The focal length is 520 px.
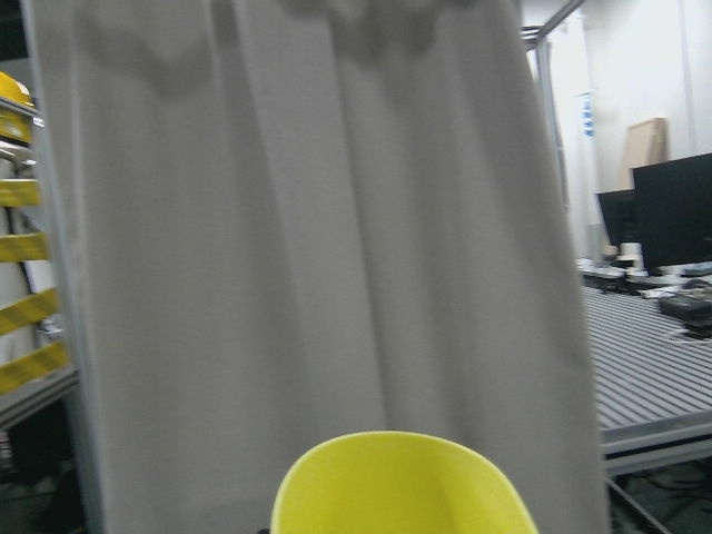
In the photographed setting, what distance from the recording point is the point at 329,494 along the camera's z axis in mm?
166
